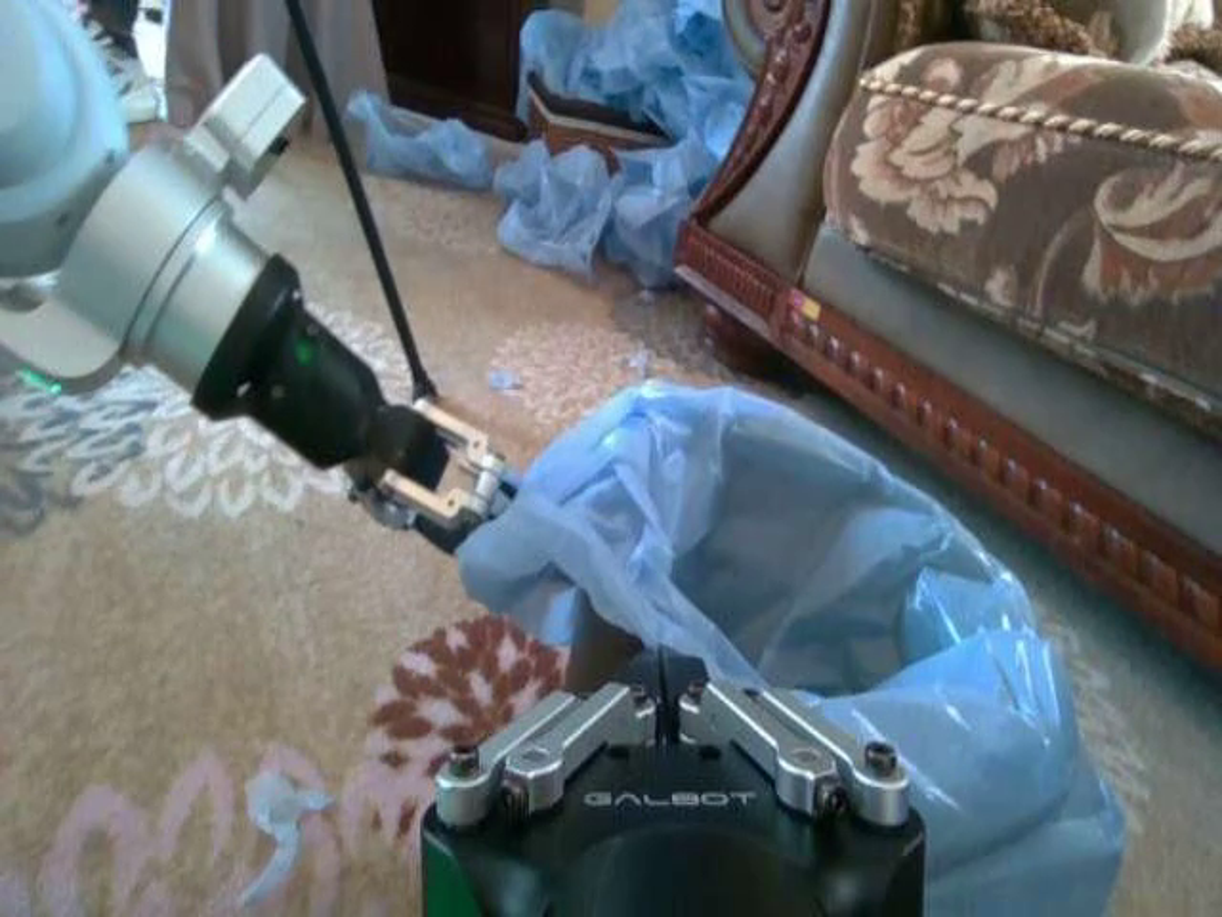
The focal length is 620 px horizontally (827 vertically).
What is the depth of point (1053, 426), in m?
0.741
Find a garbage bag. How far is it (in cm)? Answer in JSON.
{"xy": [447, 153], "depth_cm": 146.6}
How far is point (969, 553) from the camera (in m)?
0.326
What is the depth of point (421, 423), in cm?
32.4
